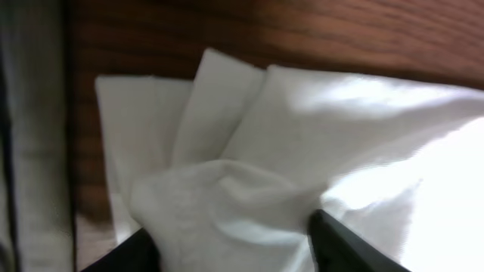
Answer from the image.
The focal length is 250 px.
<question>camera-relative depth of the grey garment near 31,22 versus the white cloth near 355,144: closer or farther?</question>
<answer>closer</answer>
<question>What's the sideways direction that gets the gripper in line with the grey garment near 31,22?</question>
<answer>left</answer>
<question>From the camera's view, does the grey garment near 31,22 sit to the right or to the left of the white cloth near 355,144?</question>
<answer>left</answer>
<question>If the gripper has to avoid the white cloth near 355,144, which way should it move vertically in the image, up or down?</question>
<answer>down</answer>
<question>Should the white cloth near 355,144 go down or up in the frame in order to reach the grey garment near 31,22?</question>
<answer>up</answer>
